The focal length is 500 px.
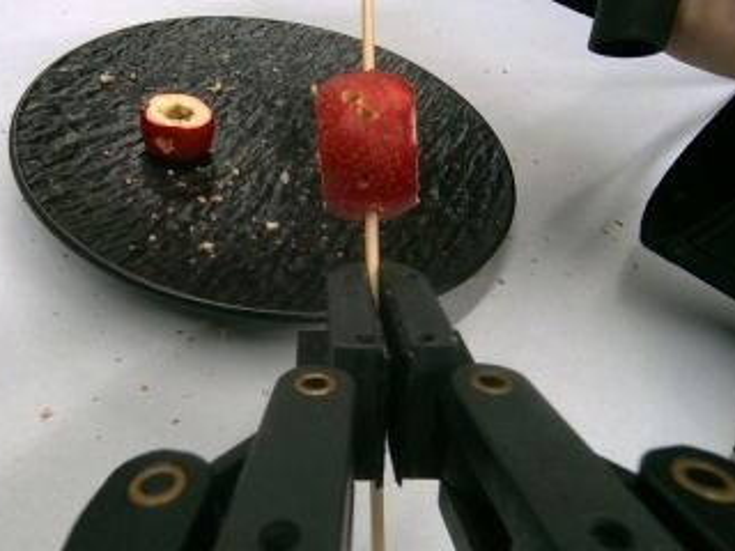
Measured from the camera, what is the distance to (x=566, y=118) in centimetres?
33.0

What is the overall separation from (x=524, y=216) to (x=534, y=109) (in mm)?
118

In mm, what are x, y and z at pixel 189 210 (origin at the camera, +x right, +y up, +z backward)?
(-67, 25, -181)

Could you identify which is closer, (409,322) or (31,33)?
(409,322)

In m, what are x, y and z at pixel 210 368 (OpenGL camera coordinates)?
(-0.050, -0.030, -0.154)

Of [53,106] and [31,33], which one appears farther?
[31,33]

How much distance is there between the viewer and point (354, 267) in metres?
0.107

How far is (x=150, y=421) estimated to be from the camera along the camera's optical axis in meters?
0.138

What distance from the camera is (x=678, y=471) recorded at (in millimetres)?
61

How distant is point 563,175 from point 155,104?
0.212 metres

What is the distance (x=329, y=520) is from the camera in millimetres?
49

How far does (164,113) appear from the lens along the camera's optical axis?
0.192 m

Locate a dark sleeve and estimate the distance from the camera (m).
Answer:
(729, 216), 0.185 m

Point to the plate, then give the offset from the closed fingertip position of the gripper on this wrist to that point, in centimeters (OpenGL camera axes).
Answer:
(118, 230), offset (-8.2, 2.1, -4.5)

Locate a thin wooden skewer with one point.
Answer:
[368,239]

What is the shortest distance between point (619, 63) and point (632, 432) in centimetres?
34.6

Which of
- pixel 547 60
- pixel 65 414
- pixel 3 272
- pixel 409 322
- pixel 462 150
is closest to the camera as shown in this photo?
pixel 409 322

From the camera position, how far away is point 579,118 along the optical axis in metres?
0.334

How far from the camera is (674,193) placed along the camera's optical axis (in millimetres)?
221

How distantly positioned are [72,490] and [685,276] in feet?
0.858
